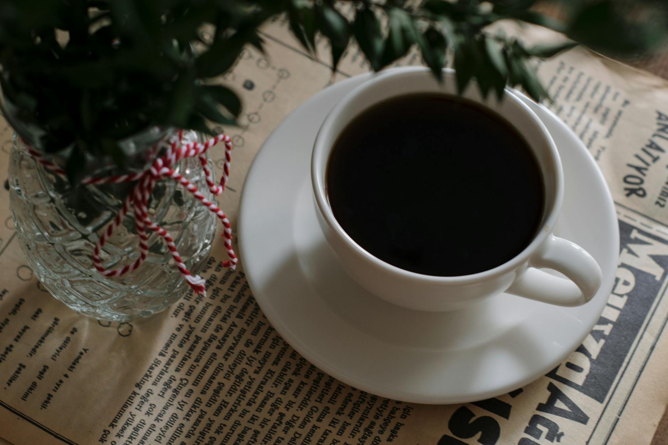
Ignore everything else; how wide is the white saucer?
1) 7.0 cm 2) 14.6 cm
2)
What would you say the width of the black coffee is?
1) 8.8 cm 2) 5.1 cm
1)
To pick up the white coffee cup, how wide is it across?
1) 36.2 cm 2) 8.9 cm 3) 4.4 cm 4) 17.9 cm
2)
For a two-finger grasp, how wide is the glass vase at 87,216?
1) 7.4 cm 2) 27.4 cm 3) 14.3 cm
1)
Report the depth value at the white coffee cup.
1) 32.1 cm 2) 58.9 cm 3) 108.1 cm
1)
